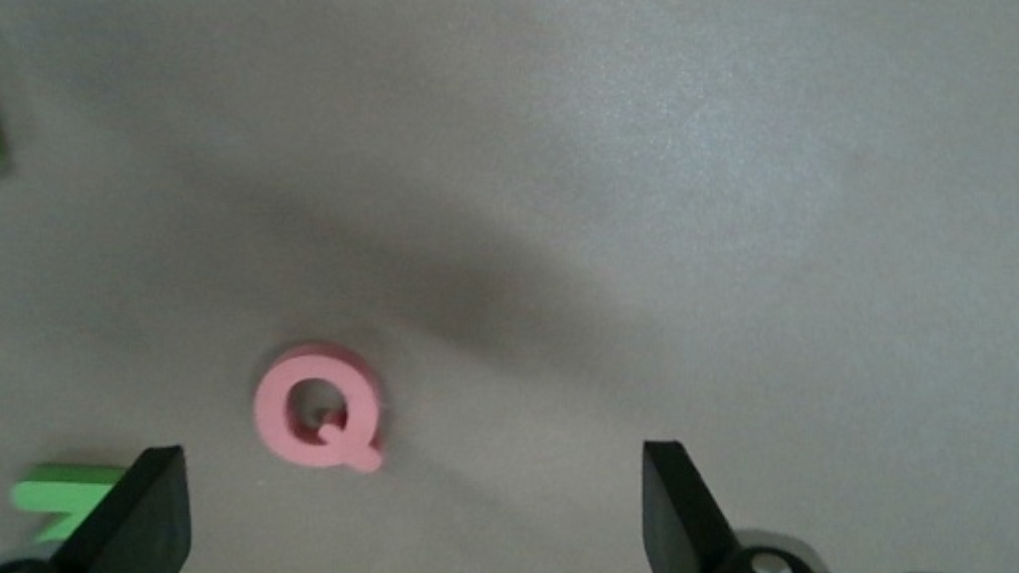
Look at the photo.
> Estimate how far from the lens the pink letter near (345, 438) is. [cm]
20.6
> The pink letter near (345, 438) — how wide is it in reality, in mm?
33
